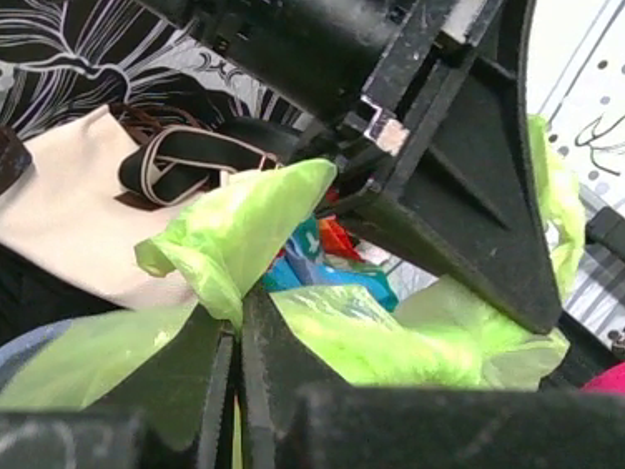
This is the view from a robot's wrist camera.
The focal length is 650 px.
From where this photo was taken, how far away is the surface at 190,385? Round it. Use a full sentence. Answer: In this image, the depth of the surface at 190,385 is roughly 9 cm.
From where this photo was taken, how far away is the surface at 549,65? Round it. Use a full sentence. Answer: In this image, the depth of the surface at 549,65 is roughly 73 cm.
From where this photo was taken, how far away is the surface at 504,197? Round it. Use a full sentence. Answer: In this image, the depth of the surface at 504,197 is roughly 20 cm.
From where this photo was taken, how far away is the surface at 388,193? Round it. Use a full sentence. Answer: In this image, the depth of the surface at 388,193 is roughly 18 cm.
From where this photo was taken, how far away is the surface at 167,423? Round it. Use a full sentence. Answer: In this image, the depth of the surface at 167,423 is roughly 7 cm.
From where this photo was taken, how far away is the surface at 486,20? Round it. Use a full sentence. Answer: In this image, the depth of the surface at 486,20 is roughly 18 cm.
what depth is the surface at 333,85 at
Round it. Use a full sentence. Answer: In camera coordinates, the surface at 333,85 has a depth of 19 cm.
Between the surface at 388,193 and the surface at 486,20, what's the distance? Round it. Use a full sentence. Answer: The distance of the surface at 388,193 from the surface at 486,20 is about 6 cm.
